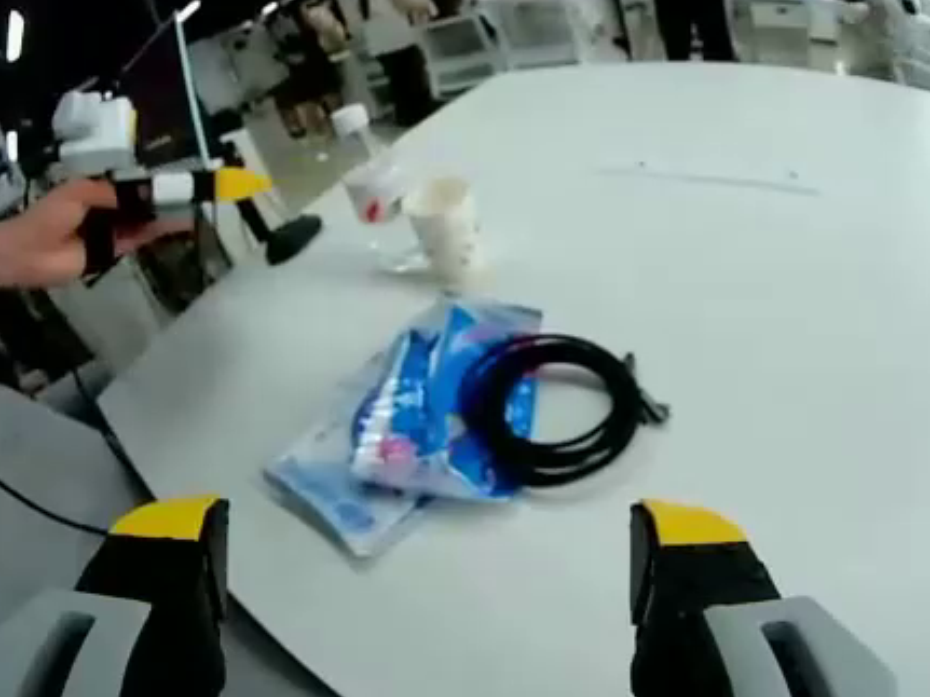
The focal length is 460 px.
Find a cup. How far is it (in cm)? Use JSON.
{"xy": [443, 216], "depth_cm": 39.1}
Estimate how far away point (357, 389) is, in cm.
35.5
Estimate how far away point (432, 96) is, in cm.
287.2
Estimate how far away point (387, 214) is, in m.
0.442
